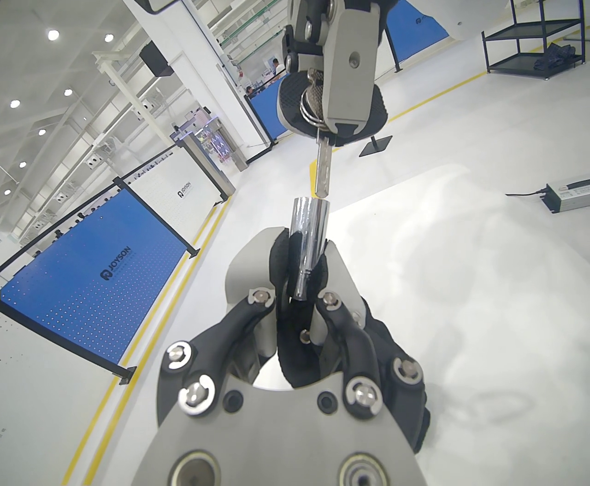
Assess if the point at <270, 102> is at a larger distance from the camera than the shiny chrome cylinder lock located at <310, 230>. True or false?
true

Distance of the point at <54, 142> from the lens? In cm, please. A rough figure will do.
Roughly 488 centimetres.

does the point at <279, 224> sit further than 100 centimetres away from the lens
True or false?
true

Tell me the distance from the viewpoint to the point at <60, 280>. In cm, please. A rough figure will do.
Close to 155 centimetres.

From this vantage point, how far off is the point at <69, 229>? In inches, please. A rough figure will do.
The camera is 68 inches from the point at <69, 229>.

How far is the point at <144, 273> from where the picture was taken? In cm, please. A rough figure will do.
That's 217 centimetres.

